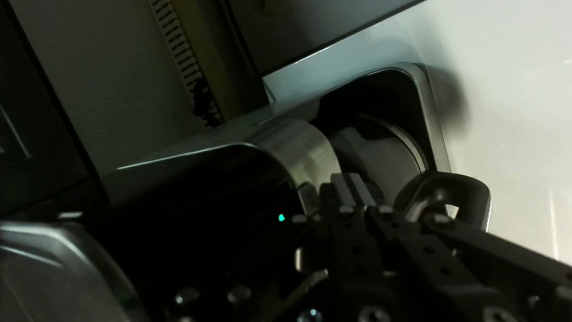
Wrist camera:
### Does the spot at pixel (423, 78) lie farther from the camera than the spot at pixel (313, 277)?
yes

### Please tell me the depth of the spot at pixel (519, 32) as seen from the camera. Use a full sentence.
The distance between the lens and the spot at pixel (519, 32) is 33.2 centimeters.

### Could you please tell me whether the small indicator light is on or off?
The small indicator light is on, glowing blue-green.

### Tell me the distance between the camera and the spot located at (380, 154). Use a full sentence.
The spot located at (380, 154) appears at a camera distance of 35.6 centimeters.

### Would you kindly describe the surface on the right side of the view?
It is a plain, smooth, pale surface that reflects some light.

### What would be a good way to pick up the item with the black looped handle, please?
Grip it gently by its handle.

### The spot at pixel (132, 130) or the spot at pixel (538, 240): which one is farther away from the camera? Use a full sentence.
Between the spot at pixel (132, 130) and the spot at pixel (538, 240), the more distant from the lens is the spot at pixel (132, 130).

